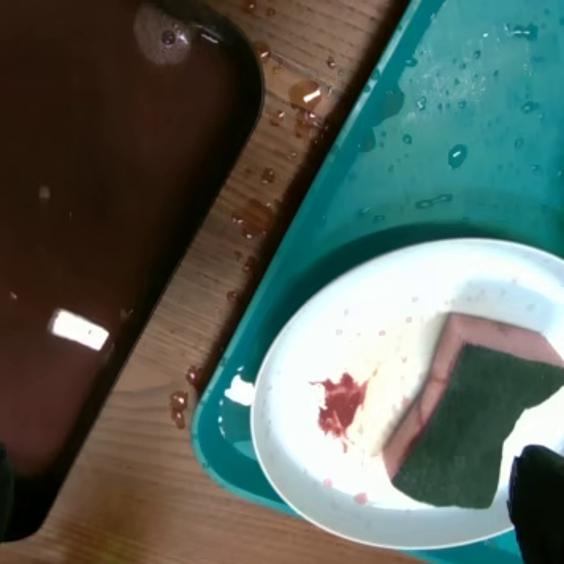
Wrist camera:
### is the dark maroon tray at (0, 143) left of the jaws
Yes.

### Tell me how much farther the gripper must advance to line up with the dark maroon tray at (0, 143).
0.154 m.

